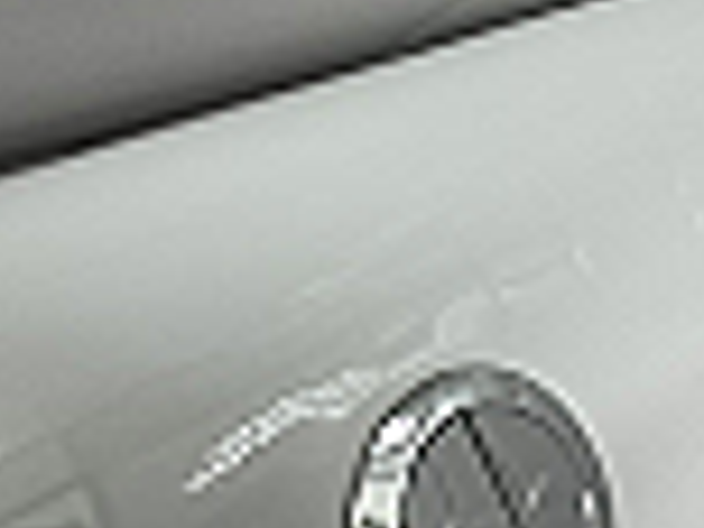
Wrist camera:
Length of the straight line joining point column 541, row 171 and the flush button at column 486, row 514?
1) 162 millimetres 2) 75 millimetres 3) 35 millimetres
-> 2) 75 millimetres
How far from point column 467, row 365 is point column 690, row 69?
1) 123 millimetres 2) 595 millimetres 3) 270 millimetres
-> 1) 123 millimetres
As seen in the photo, which lies farther from the camera: point column 551, row 152 or the flush button at column 486, row 514?
1) the flush button at column 486, row 514 2) point column 551, row 152
-> 2) point column 551, row 152
Point column 541, row 171 nearer to the lens than point column 467, row 365?
1) Yes 2) No
-> 2) No
closest to cam between point column 690, row 291 and point column 301, row 282?
1) point column 690, row 291 2) point column 301, row 282
-> 2) point column 301, row 282
